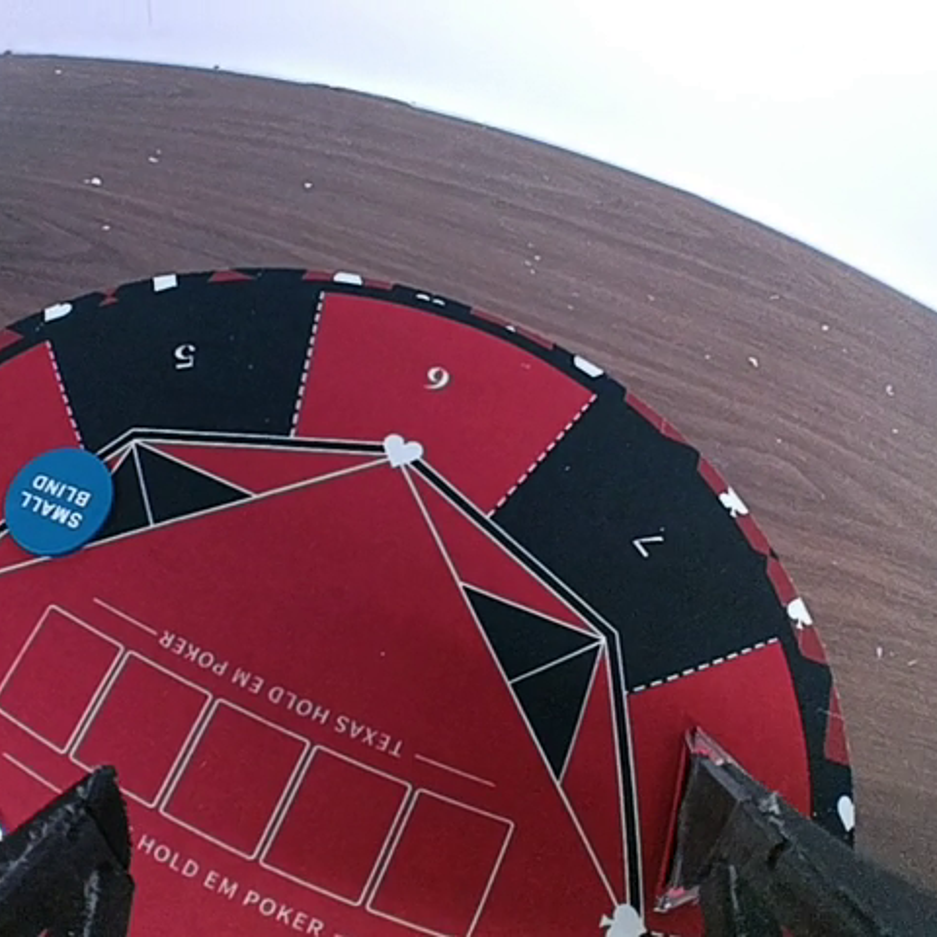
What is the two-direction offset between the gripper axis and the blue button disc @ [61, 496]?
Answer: Left by 0.139 meters, down by 0.022 meters.
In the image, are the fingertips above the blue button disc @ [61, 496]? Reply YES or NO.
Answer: NO.
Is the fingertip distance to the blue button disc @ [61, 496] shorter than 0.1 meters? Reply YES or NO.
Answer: NO.
